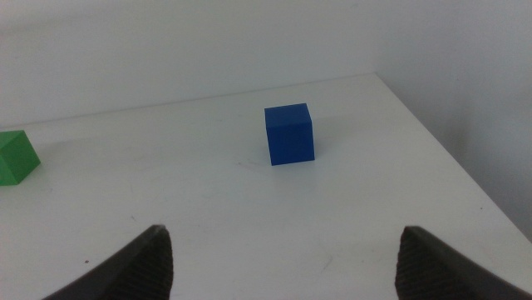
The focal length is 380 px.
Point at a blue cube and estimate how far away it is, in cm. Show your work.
Pixel: (289, 132)
Opposite edges: (286, 106), (294, 163)
Apparent size = sqrt((294 - 286)^2 + (163 - 106)^2) = 58 px
Physical size: about 6.8 cm
Depth = focal length * physical size / apparent size = 380 * 6.8 / 58 = 44.6 cm
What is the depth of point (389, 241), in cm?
31.7
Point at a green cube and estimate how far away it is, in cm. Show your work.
Pixel: (17, 157)
Opposite edges: (20, 130), (20, 182)
Apparent size = 182 - 130 = 52 px
Physical size: about 6.7 cm
Depth = focal length * physical size / apparent size = 380 * 6.7 / 52 = 49.0 cm
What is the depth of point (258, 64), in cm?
61.7
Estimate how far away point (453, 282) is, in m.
0.087
